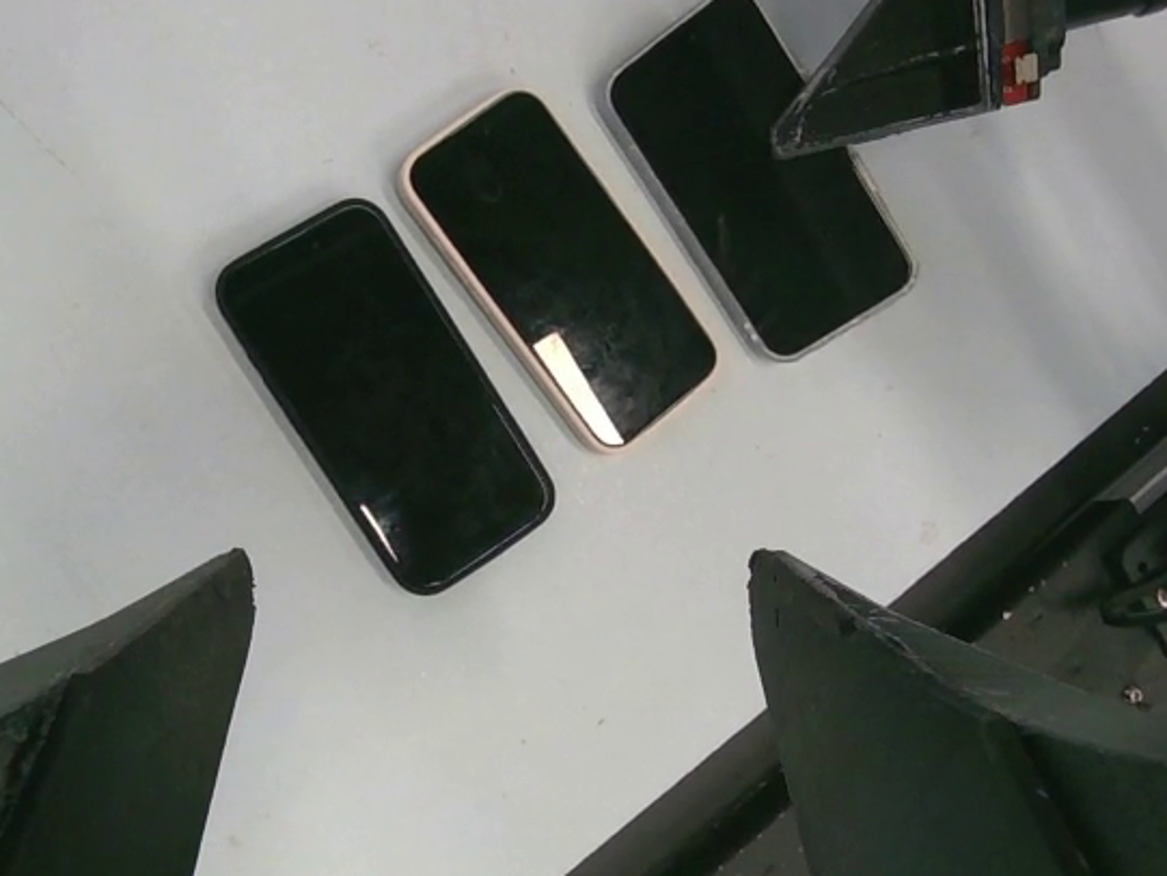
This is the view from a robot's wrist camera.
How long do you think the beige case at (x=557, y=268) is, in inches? ~5.9 inches.
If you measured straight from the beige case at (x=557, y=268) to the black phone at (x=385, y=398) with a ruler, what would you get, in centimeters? ~9.1 centimeters.
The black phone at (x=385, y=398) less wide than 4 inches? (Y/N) Y.
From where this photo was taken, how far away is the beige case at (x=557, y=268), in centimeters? ~35.3 centimeters.
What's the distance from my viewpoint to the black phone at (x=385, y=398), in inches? ~13.1 inches.
